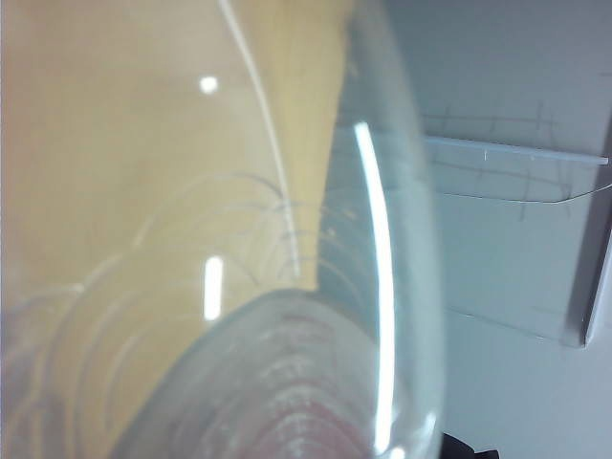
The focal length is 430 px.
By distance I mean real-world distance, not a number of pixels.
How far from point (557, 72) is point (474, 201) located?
0.506 m

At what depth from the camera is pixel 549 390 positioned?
152.9 cm

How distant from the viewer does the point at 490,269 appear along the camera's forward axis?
1.569 metres

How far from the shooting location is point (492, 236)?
5.127ft

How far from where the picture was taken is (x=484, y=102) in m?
1.558

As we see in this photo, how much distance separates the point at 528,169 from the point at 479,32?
0.519 meters

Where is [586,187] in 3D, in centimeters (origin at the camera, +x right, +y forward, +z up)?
(92.2, 146.5, 13.5)

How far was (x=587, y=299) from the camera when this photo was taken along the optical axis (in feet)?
4.842

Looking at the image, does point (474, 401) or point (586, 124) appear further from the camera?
point (474, 401)

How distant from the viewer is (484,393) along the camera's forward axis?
159.1 centimetres

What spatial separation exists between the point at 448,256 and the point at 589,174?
530mm

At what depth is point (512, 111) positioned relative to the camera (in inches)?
60.30

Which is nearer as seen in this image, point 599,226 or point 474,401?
point 599,226

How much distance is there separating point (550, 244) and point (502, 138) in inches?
15.90

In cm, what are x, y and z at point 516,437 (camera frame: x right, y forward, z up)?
(73.7, 156.8, -75.2)

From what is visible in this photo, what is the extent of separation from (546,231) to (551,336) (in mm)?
363

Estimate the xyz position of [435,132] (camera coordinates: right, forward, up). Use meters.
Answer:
(0.459, 1.611, 0.354)

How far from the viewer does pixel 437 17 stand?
159.2cm

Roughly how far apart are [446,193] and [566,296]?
53.4 centimetres

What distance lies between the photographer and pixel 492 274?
1566 mm
